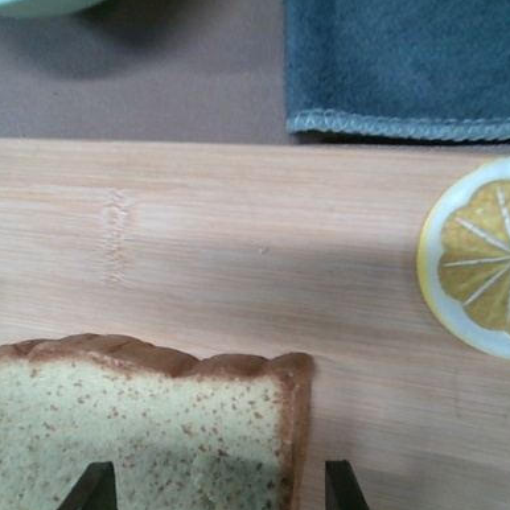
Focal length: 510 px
Distance from the fingertips to the crumb at (134, 477): 3.9 cm.
